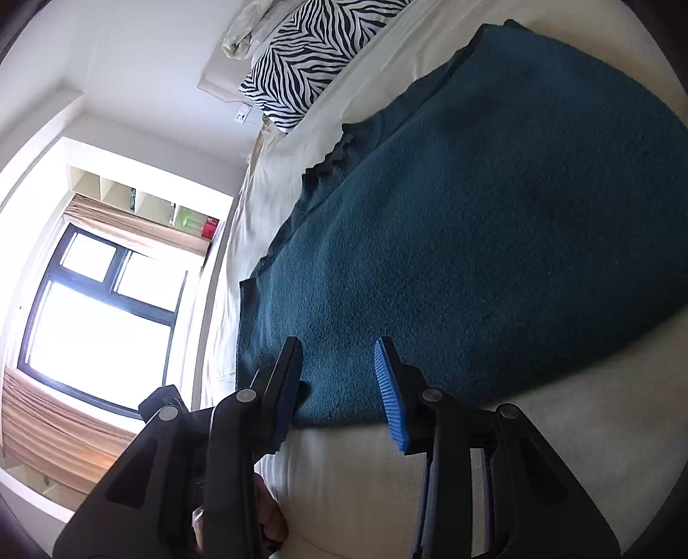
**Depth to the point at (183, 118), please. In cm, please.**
Depth: 162.4 cm.

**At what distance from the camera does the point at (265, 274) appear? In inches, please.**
Looks like 16.1 in.

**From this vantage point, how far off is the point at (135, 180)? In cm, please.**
Maybe 167.4 cm.

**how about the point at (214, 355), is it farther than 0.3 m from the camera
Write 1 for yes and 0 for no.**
1

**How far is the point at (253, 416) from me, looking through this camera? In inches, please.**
Depth: 2.8 in.

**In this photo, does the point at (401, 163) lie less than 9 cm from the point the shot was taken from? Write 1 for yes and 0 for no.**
0

